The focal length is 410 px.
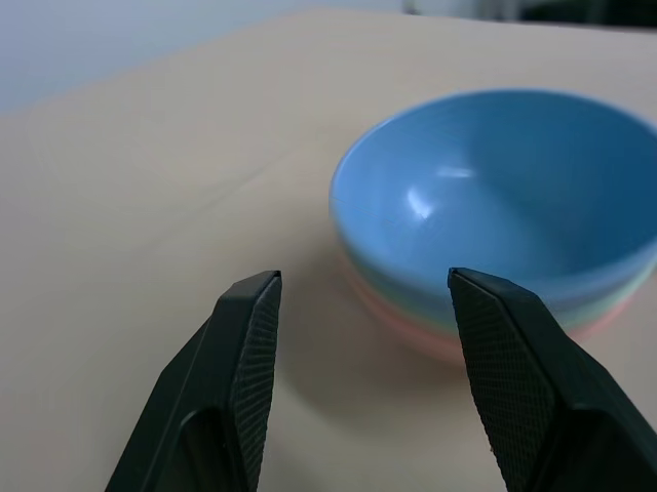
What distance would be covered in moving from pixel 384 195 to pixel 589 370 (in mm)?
164

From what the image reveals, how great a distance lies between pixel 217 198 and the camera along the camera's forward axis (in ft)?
1.074

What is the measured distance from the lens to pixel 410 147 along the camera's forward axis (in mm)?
225

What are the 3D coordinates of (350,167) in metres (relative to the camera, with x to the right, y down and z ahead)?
(0.011, -0.040, 0.201)

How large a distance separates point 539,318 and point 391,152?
0.164 m

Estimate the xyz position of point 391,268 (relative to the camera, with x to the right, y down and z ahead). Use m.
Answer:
(0.023, 0.007, 0.147)

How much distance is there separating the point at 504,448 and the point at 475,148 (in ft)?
0.621

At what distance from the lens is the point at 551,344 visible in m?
0.064

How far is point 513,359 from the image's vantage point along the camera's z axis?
0.224ft

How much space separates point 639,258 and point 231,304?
140 mm

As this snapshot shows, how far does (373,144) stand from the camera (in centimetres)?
21.2

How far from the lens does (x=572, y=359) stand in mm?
62

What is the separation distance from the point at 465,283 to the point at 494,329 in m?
0.017

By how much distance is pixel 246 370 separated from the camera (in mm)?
67

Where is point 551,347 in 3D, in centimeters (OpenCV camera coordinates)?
(3.5, 1.6, 6.4)

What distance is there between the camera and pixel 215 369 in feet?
0.206

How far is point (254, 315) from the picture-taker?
73mm

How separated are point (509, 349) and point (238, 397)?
0.046m
